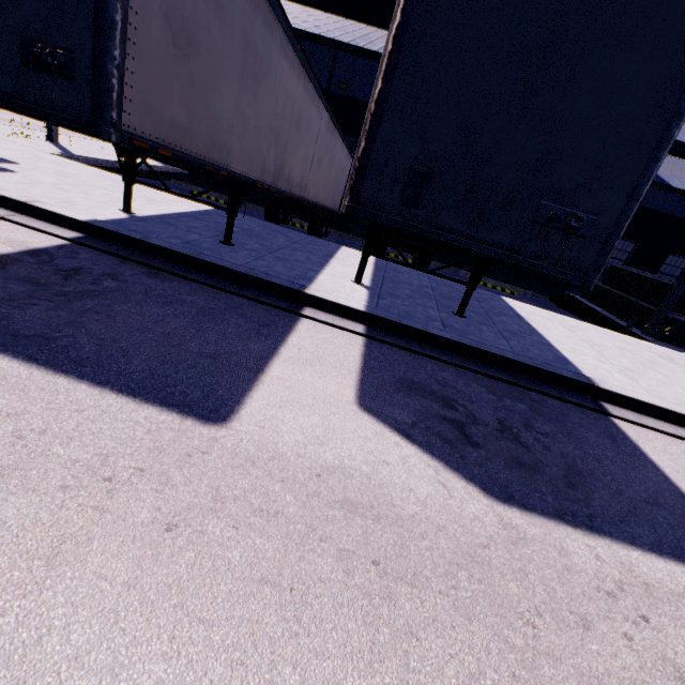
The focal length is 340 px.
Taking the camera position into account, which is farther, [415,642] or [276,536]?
[276,536]

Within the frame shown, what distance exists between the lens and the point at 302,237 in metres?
10.0

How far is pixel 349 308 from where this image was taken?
568 centimetres

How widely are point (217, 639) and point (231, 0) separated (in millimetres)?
6551

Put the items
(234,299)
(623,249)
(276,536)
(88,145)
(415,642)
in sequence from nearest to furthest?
(415,642) < (276,536) < (234,299) < (88,145) < (623,249)

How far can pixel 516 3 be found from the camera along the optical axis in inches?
109

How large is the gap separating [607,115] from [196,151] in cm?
469

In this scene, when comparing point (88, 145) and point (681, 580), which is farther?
point (88, 145)

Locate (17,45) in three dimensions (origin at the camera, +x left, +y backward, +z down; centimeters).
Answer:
(300, -316, -274)

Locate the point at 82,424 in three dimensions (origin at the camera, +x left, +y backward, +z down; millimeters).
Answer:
(1921, -2535, 606)

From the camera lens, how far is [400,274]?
913 centimetres

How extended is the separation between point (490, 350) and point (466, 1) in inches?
169

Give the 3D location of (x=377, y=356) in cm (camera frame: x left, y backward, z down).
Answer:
(-50, -491, 21)

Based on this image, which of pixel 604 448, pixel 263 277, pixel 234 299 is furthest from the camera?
pixel 263 277

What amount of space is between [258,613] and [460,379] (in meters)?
3.97

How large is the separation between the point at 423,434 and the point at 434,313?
11.9 feet

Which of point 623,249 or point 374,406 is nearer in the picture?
point 374,406

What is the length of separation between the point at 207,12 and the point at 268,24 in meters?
1.86

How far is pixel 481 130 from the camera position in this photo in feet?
10.1

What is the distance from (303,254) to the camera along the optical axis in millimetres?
8141

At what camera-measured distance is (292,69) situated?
6.90m

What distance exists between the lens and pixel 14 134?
1239 cm

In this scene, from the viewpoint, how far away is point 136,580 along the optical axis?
1.78 m
